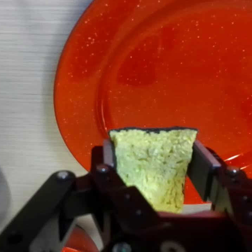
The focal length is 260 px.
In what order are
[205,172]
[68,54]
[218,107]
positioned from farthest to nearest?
[218,107]
[68,54]
[205,172]

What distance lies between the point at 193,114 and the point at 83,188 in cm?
16.2

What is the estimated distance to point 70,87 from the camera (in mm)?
205

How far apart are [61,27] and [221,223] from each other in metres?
0.17

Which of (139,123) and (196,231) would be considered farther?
(139,123)

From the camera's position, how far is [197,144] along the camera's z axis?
6.29 inches

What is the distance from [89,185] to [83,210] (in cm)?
1.1

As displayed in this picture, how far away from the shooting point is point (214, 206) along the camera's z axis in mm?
130

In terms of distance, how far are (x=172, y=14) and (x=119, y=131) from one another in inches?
3.93

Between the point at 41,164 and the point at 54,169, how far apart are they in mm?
17

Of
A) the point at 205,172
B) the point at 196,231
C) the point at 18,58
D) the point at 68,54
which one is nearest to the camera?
the point at 196,231

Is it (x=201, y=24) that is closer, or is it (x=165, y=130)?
(x=165, y=130)

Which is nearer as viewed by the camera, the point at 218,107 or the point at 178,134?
the point at 178,134

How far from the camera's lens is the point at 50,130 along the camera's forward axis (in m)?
0.26

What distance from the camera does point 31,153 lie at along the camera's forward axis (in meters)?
0.28

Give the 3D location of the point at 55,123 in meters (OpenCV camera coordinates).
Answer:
(-0.072, -0.002, 0.255)

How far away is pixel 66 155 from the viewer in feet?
0.93

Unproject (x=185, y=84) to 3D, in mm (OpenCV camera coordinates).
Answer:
(52, -36, 230)

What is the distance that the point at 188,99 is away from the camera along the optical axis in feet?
0.79

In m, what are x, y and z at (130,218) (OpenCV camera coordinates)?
(0.001, 0.032, 0.088)

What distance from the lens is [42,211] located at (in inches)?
3.67

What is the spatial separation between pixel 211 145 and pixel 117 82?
4.80 inches

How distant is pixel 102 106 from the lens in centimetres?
23.1
